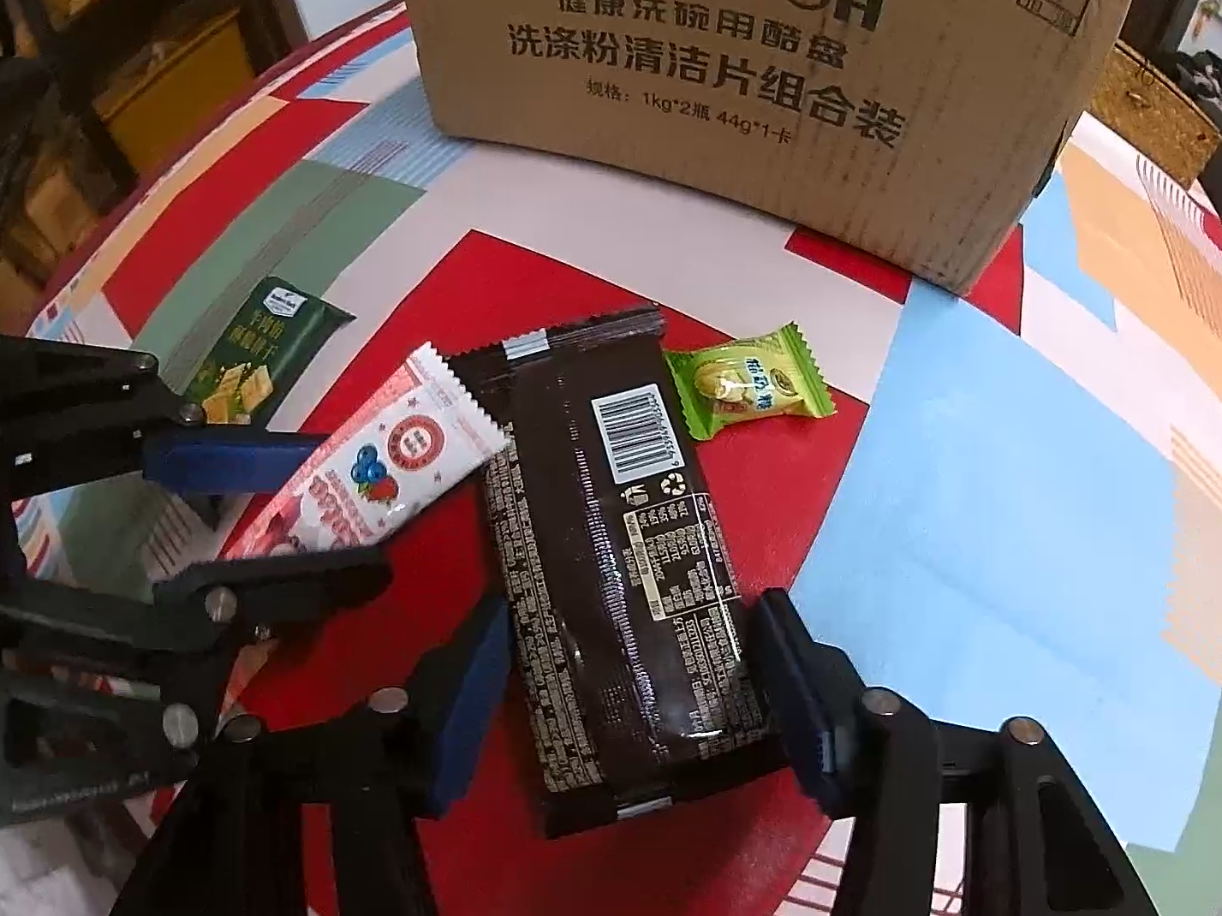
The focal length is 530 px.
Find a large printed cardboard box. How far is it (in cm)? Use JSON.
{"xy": [755, 39], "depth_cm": 11.2}
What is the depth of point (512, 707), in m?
0.112
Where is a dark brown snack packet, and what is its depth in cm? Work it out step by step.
Position in the image: (618, 553)
Edges: (509, 595), (722, 536)
Size in pixels = √((722 - 509)² + (595 - 536)²) = 221 px
Physical size ≈ 4.9 cm
Distance = focal length · physical size / size in pixels = 530 · 4.9 / 221 = 11.8 cm
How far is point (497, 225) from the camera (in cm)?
17.7
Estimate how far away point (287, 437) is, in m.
0.122
